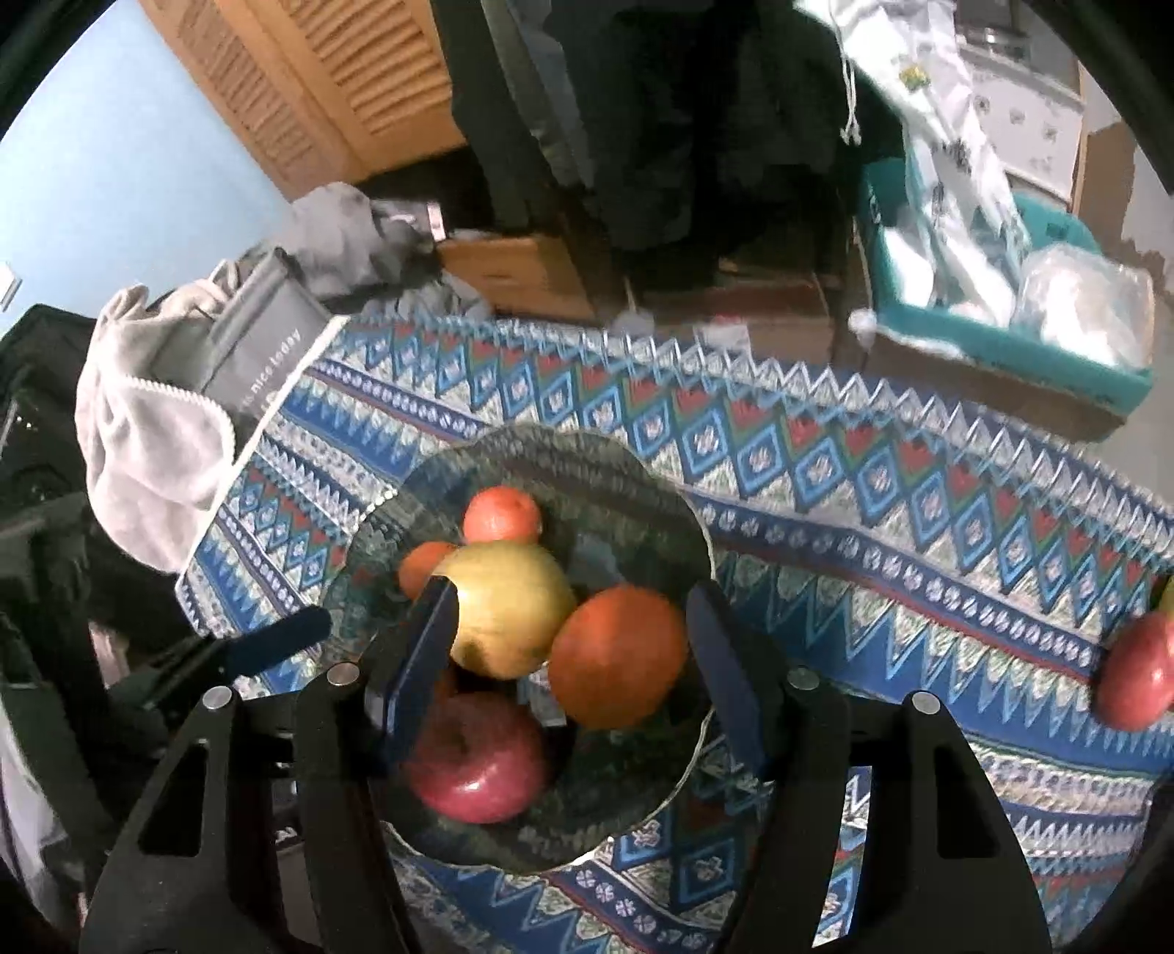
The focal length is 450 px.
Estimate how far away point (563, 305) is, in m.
0.82
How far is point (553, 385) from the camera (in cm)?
31.6
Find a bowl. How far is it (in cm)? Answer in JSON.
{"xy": [613, 521], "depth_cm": 25.7}
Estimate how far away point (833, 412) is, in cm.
22.6
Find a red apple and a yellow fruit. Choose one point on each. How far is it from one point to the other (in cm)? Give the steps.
Red apple: at (475, 766), depth ≈ 16.2 cm
Yellow fruit: at (515, 597), depth ≈ 20.7 cm
Offset across the image ≈ 6.9 cm
Depth offset = 20.7 - 16.2 = 4.5 cm
Straight-line distance = √(offset across the image² + depth offset²) = √(6.9² + 4.5²) = 8.2 cm
